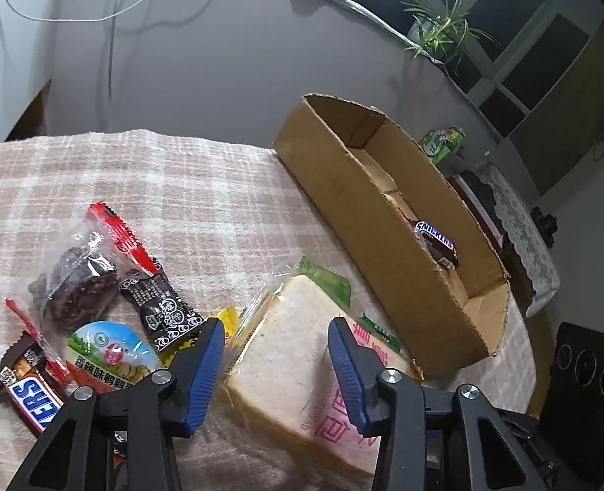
**how far away is pixel column 297, row 452 from pixel column 60, row 171
Answer in millimeters. Answer in JSON.**
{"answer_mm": 216}

**how far away is pixel column 278, row 25 from pixel column 311, row 439
Answer in millimeters. Answer in JSON.**
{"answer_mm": 621}

**how far away is pixel column 472, row 135 from pixel column 374, row 343
Answer in millimeters. Answer in JSON.**
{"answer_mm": 1116}

